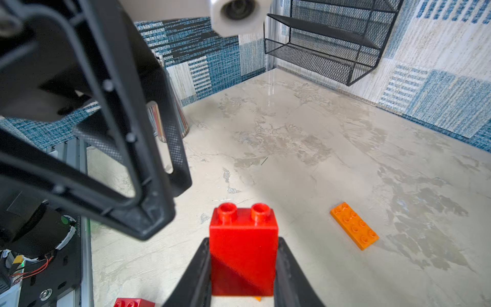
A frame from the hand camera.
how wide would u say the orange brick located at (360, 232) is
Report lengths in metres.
roughly 0.034 m
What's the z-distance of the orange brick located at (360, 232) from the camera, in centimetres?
Roughly 26.5 cm from the viewpoint.
